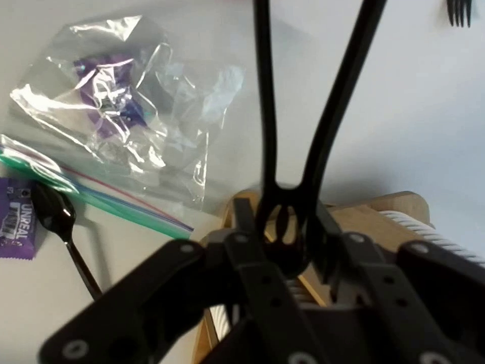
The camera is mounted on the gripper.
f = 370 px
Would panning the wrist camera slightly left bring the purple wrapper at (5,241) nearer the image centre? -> yes
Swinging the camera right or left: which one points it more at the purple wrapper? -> left
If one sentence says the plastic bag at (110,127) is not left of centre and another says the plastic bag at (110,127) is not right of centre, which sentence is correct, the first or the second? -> the second
